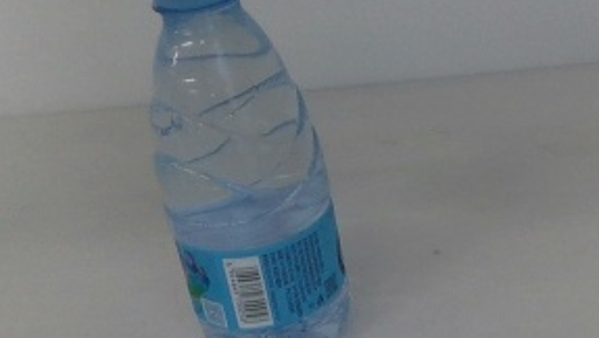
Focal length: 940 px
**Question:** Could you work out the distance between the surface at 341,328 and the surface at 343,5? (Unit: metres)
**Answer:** Estimated: 0.290 m.

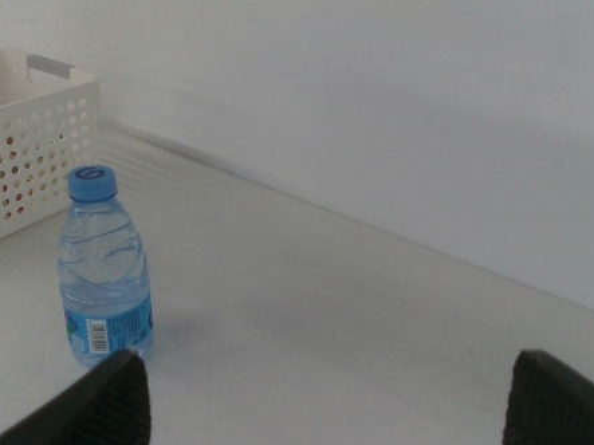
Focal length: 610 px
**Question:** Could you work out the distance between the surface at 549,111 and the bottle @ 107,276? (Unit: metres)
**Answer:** Estimated: 0.406 m.

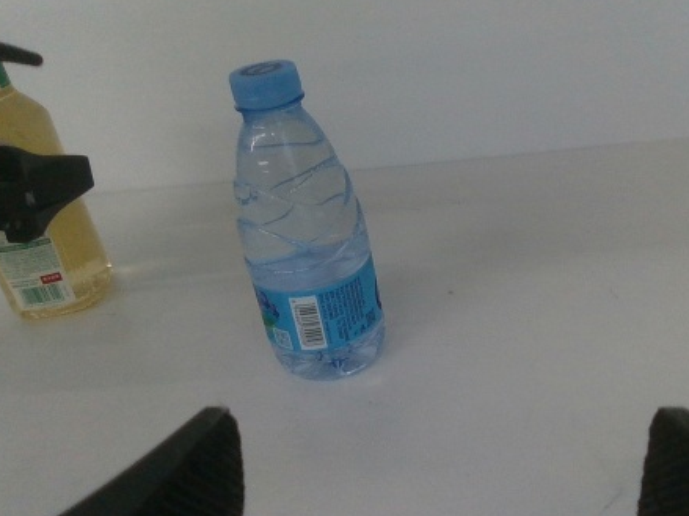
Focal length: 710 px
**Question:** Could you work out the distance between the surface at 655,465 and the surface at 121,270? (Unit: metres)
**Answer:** Estimated: 0.496 m.

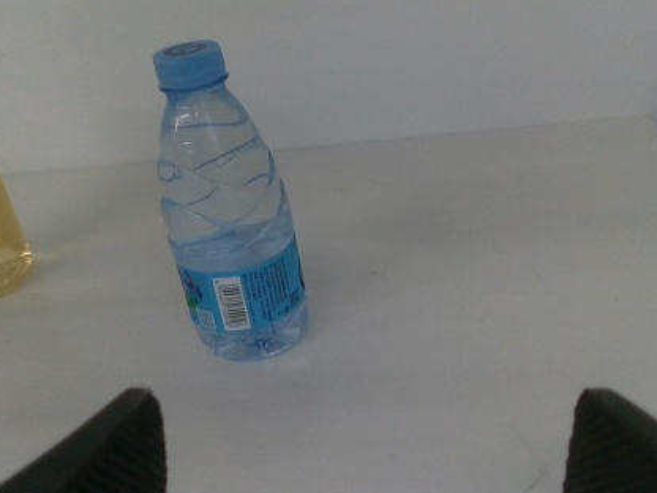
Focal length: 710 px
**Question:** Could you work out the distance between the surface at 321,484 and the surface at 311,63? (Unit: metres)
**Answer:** Estimated: 0.394 m.

